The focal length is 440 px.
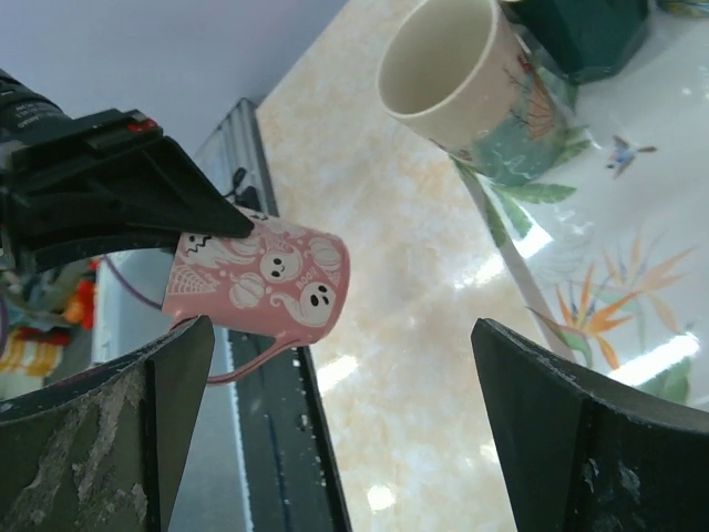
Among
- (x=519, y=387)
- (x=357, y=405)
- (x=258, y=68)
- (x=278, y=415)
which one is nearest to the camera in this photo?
(x=519, y=387)

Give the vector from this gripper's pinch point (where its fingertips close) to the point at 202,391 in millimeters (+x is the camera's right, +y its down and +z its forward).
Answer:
(-44, 19, -12)

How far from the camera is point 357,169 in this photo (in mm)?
513

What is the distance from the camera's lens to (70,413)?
0.072 metres

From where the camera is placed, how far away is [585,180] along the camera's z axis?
326mm

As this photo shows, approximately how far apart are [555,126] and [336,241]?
0.609 feet

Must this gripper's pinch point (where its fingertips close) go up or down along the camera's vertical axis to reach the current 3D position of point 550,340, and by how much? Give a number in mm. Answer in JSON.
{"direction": "down", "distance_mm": 32}

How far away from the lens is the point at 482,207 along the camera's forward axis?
1.260 ft

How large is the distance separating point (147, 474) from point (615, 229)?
1.042 feet

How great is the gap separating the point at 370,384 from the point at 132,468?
13.41 inches

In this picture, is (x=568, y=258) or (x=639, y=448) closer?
(x=639, y=448)

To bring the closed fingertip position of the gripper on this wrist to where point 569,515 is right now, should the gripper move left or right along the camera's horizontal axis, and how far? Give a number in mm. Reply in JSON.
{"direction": "right", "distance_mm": 47}

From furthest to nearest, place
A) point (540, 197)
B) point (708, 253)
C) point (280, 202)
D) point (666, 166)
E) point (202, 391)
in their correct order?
point (280, 202) → point (540, 197) → point (666, 166) → point (708, 253) → point (202, 391)

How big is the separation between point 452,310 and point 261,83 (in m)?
0.579

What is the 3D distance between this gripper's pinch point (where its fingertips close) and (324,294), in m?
0.151

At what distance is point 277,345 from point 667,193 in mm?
282

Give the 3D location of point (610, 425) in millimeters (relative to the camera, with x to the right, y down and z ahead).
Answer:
(43, 26, 73)

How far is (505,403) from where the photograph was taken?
0.120m

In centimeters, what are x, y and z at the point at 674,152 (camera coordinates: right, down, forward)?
(21.6, -7.9, 28.9)

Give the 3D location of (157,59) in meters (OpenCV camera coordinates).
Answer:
(-0.310, -0.332, 0.679)

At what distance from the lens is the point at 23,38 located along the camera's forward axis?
0.609 meters

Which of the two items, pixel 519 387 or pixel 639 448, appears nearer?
pixel 639 448

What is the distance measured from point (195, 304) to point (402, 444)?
0.733ft

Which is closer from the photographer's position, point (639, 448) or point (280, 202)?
point (639, 448)

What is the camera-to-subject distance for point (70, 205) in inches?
8.62

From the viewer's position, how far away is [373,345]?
1.410ft

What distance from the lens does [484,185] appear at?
0.387 m
